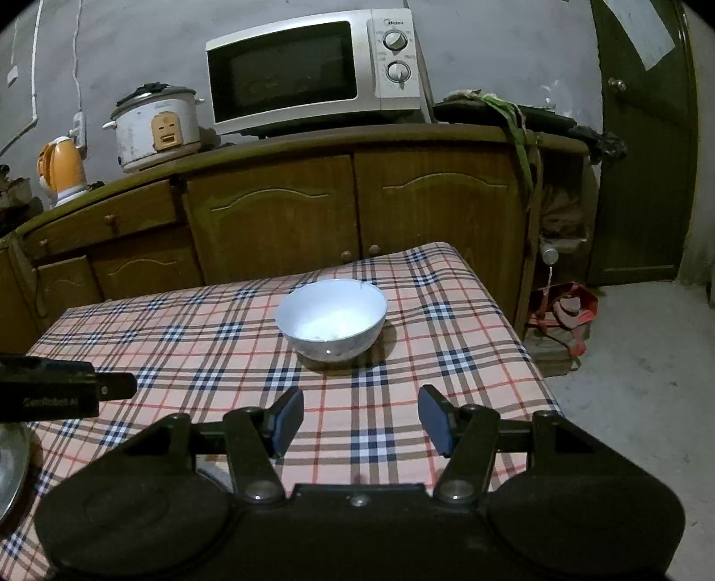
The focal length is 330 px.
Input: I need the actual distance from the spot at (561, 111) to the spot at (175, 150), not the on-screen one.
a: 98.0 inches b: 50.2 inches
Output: b
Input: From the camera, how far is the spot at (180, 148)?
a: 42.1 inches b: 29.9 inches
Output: b
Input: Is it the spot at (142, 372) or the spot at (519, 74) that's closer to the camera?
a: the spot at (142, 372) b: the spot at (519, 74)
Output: a
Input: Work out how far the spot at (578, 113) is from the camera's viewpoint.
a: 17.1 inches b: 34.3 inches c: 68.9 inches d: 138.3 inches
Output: b
